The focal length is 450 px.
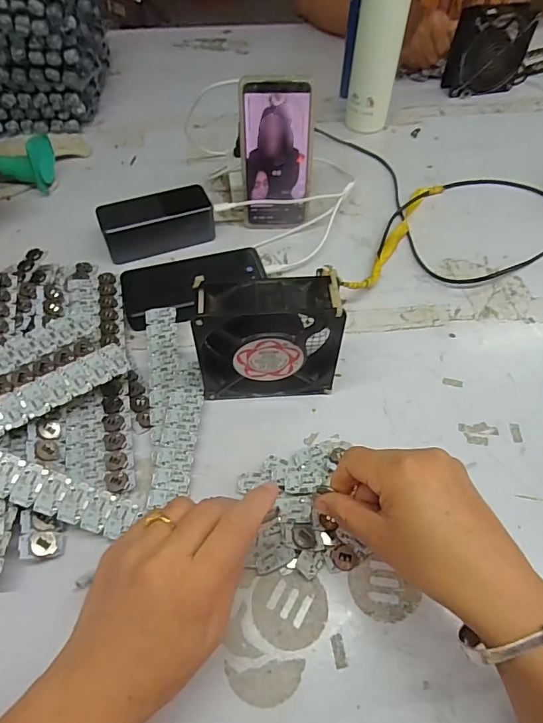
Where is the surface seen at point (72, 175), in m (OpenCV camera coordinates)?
(-0.283, -0.265, 0.637)

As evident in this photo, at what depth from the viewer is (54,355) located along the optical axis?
39.3cm

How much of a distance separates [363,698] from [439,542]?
0.14 metres

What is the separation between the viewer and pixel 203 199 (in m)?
0.54

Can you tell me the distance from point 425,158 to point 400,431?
478mm

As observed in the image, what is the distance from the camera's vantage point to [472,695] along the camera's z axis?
0.29 m

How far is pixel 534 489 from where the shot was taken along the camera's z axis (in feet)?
1.25

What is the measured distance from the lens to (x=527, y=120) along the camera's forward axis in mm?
754

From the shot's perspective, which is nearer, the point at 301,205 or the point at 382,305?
the point at 382,305

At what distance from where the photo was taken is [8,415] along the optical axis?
0.36 metres

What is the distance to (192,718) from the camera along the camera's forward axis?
0.949 ft

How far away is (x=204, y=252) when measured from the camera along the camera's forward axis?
55.4 centimetres

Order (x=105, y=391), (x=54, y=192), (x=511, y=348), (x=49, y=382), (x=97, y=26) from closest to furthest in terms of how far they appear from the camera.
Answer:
(x=49, y=382), (x=105, y=391), (x=511, y=348), (x=54, y=192), (x=97, y=26)

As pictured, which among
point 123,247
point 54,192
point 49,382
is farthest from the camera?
point 54,192

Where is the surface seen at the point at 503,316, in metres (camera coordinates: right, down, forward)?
(0.258, -0.050, 0.497)

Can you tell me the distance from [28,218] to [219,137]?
1.079 feet

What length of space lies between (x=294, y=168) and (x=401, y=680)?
505mm

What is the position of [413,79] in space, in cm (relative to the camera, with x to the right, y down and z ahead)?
(26.3, -52.3, 83.2)

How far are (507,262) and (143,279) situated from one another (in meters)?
0.43

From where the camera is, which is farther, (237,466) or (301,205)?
(301,205)

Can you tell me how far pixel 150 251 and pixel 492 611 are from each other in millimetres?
483

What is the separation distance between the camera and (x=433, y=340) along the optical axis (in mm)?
473
